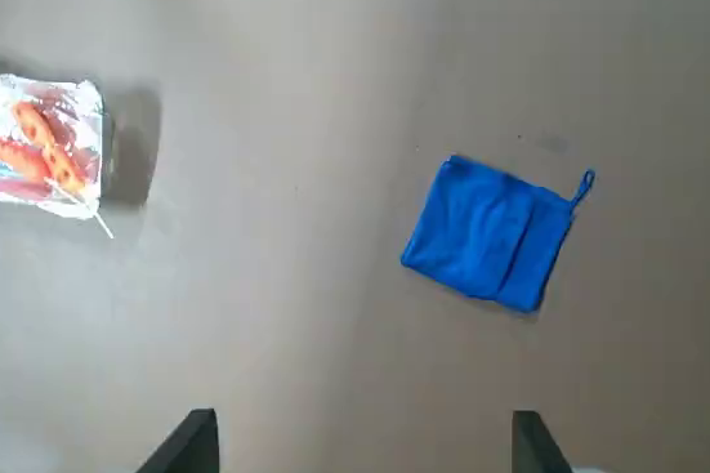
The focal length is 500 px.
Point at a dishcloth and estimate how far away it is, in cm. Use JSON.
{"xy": [494, 235], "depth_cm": 59.5}
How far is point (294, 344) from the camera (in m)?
0.62
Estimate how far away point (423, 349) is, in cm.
62.0
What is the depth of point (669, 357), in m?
0.61
